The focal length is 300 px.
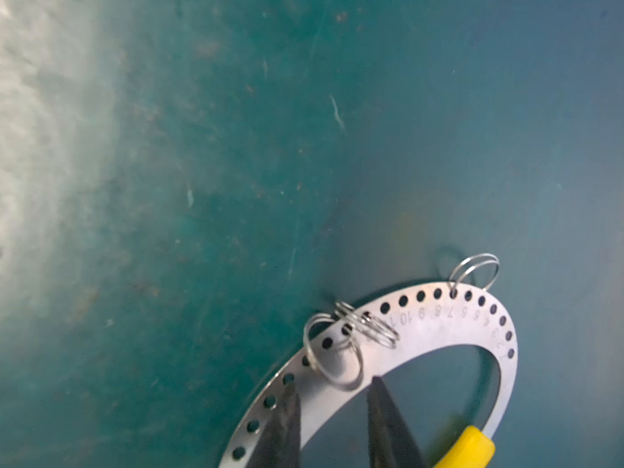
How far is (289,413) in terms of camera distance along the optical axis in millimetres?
78

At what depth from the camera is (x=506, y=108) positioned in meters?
0.127

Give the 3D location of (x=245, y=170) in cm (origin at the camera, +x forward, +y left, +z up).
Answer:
(9.1, 1.9, 1.8)

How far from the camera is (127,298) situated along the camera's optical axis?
84mm

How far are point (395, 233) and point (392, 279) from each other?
0.016 metres

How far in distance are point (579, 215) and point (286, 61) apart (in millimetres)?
166

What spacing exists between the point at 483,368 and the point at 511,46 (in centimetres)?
13.5

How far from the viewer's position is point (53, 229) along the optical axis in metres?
0.077

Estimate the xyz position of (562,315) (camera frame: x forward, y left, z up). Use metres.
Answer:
(0.153, -0.132, -0.040)

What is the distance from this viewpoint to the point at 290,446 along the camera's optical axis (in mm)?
73

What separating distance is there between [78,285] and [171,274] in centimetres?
2.1

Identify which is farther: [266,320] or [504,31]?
[504,31]

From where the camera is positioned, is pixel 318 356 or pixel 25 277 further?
pixel 318 356

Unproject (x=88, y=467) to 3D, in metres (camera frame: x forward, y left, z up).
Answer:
(0.085, 0.058, -0.057)

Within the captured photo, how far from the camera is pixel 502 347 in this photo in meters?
0.133

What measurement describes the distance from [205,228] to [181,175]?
0.015 meters

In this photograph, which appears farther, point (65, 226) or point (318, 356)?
point (318, 356)

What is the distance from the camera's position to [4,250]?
75mm

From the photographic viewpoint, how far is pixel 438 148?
11.6 cm

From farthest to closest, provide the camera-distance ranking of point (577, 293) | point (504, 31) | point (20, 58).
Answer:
point (577, 293)
point (504, 31)
point (20, 58)

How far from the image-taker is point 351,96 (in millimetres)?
101

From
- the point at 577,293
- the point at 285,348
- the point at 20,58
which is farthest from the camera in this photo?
the point at 577,293
